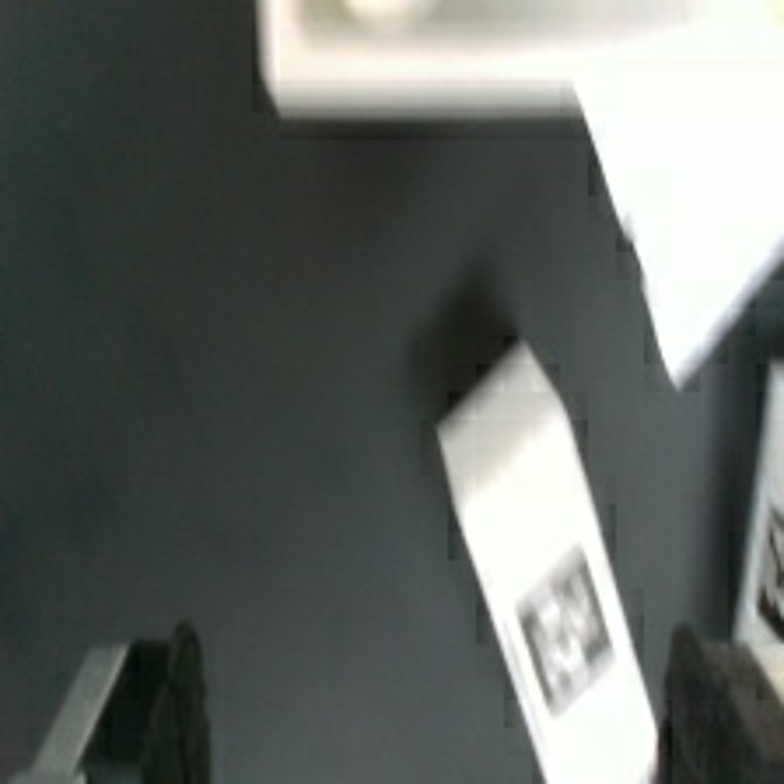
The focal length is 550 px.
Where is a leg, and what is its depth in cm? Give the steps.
Pixel: (544, 533)
Edges: (483, 593), (607, 556)
Span in the image = √((607 − 483)² + (593 − 556)²) = 129 px
Actual span ≈ 3.5 cm
Distance from the camera = focal length × actual span / span in the image = 550 × 3.5 / 129 = 14.9 cm
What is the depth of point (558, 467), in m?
0.148
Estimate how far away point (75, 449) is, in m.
0.160
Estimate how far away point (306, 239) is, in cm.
15.5
